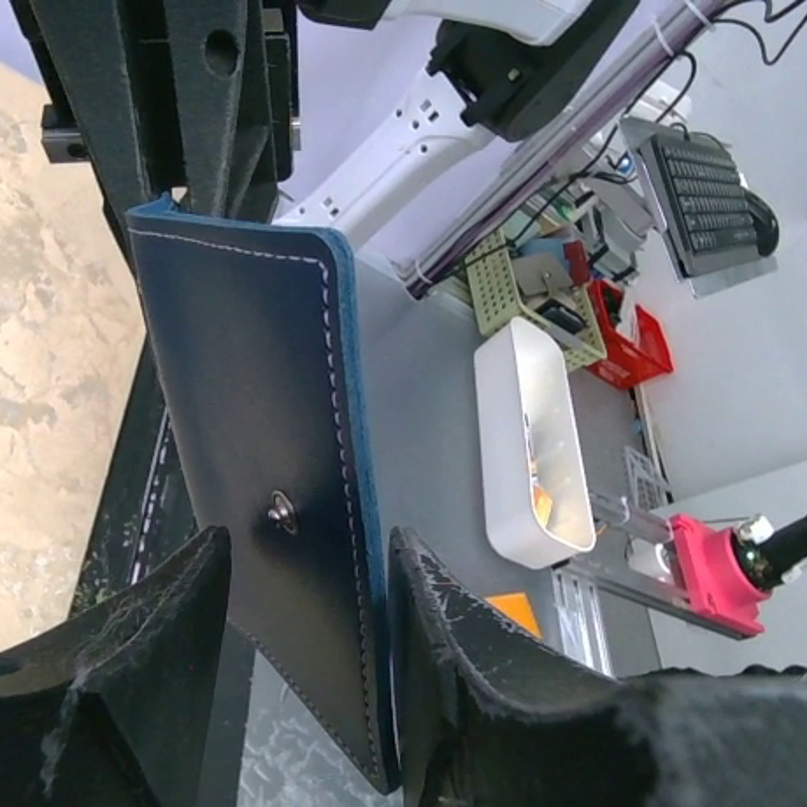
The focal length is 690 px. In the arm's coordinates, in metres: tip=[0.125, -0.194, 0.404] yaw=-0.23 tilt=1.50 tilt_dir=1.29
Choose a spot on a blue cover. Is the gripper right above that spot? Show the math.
Blue cover: at (248, 306)
Spot straight below the gripper: (288, 559)
Gap right in the picture ≈ -0.034 m
Gap up in the picture ≈ 0.025 m
Picture right, in the arm's axes = (cos(yaw), sin(yaw)) = (cos(-0.23), sin(-0.23)) = (0.974, -0.228)
Picture up, in the arm's axes = (-sin(yaw), cos(yaw)) = (0.228, 0.974)
Move = gap right × picture right + gap up × picture up = -0.034 × (0.974, -0.228) + 0.025 × (0.228, 0.974) = (-0.027, 0.032) m
Goal = tip + move = (0.125, -0.194) + (-0.027, 0.032) = (0.098, -0.162) m
Distance to move = √((-0.027)² + 0.032²) = 0.042 m
Lined up (within 0.02 m)? 0.042 ≥ 0.02, so no
